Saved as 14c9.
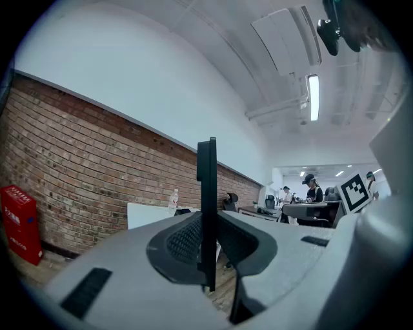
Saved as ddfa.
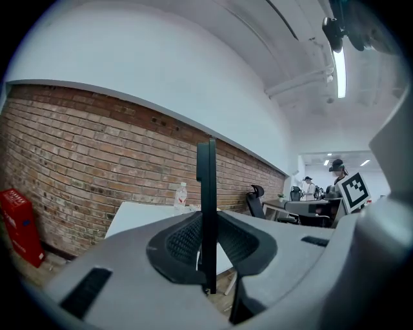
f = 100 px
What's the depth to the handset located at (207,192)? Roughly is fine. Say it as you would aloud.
Eleven centimetres.
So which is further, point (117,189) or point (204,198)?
Point (117,189).
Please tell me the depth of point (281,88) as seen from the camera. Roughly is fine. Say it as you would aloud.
One hundred twenty-eight centimetres.
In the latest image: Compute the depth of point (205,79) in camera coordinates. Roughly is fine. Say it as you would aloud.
Seventy-three centimetres.
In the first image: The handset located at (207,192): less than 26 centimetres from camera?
Yes.
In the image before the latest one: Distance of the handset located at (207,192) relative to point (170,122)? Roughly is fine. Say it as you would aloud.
Ninety-three centimetres.
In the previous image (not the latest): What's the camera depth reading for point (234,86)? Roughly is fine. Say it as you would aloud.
One hundred seventy-four centimetres.
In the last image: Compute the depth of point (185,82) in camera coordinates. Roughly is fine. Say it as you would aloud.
Sixty-three centimetres.
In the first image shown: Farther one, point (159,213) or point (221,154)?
Point (221,154).
